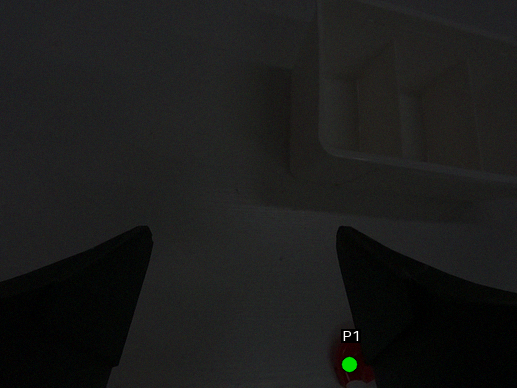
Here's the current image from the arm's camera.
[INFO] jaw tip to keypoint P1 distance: 20 centimeters
